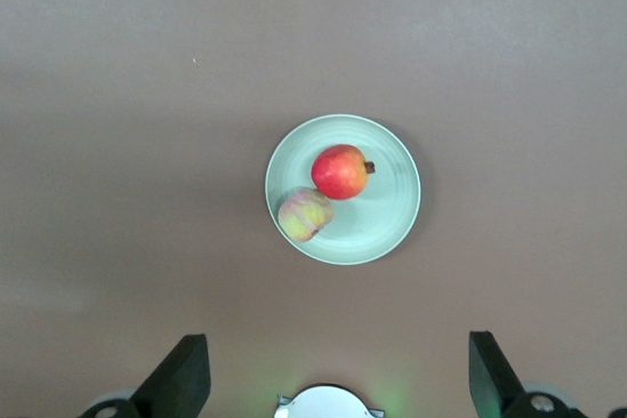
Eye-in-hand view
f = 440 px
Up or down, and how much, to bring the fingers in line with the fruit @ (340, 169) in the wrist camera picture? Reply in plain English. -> Looks like 2.6 cm up.
